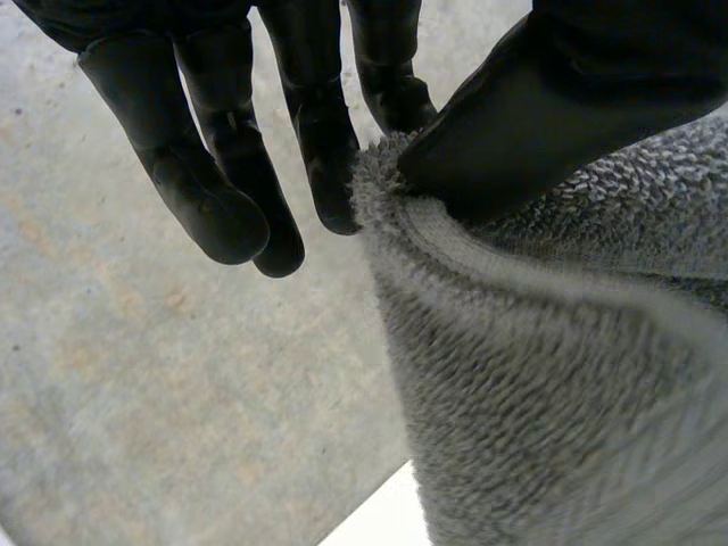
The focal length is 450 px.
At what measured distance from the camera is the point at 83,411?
0.584 metres

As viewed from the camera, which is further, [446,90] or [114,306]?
[446,90]

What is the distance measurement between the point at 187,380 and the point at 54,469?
0.189 m

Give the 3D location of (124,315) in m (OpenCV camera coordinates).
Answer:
(-0.332, 0.054, 0.613)

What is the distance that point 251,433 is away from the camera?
25.23 inches

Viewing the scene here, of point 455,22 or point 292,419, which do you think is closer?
point 292,419

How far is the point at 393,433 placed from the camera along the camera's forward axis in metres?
0.701

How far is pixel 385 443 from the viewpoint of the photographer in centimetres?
69.6

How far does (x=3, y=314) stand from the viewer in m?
0.573

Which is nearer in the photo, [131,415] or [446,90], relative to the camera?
[131,415]

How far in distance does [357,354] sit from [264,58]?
497mm

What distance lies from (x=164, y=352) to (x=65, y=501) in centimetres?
21.6

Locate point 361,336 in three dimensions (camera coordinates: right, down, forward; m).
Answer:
(-0.006, 0.094, 0.707)

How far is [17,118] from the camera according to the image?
0.606m

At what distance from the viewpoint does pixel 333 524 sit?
2.152 ft

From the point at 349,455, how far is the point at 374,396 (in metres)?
0.096

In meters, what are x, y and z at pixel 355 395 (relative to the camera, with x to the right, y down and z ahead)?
(-0.015, 0.184, 0.692)

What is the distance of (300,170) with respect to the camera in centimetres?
71.2

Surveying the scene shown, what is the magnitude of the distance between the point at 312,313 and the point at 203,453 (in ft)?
0.816

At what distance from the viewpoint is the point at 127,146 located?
25.23 inches

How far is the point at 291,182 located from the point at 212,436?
396 millimetres
